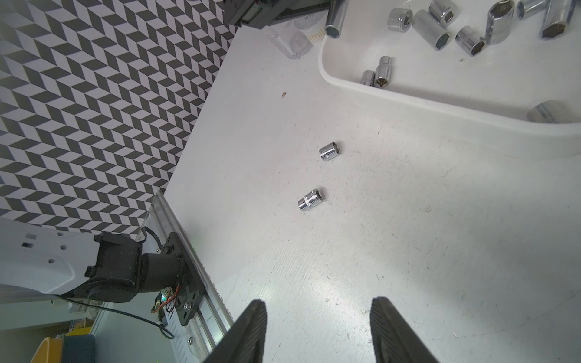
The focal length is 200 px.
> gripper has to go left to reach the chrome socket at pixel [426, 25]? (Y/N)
N.
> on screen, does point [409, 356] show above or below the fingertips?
Below.
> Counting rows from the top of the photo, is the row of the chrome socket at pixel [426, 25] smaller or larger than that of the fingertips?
Smaller.
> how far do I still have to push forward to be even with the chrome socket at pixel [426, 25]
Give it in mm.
200 mm.
